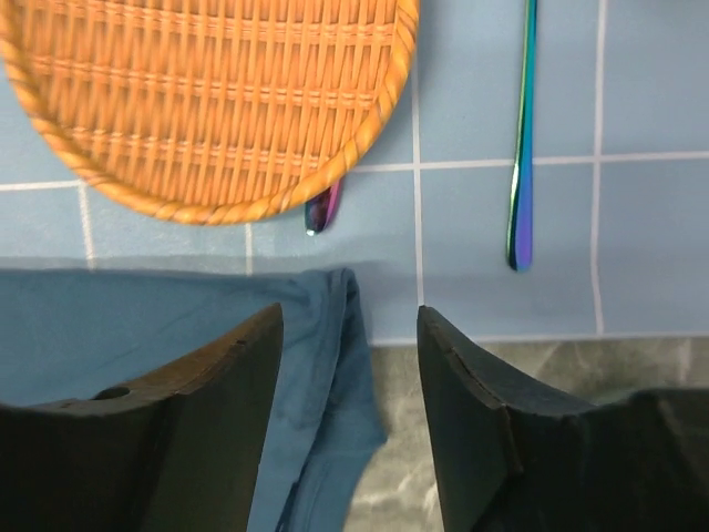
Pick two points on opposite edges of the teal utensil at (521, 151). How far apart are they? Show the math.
Physical size ~ 10.7 cm
Edges: (519, 271), (524, 31)
Apparent size = sqrt((524 - 519)**2 + (271 - 31)**2) = 240 px
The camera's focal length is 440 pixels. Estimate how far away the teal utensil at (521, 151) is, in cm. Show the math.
Distance from the camera = focal length * physical size / apparent size = 440 * 10.7 / 240 = 19.6 cm
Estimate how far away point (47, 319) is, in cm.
21.1
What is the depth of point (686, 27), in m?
0.19
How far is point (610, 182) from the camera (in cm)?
19.9
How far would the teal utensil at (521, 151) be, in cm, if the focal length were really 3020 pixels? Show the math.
Distance from the camera = focal length * physical size / apparent size = 3020 * 10.7 / 240 = 134.6 cm
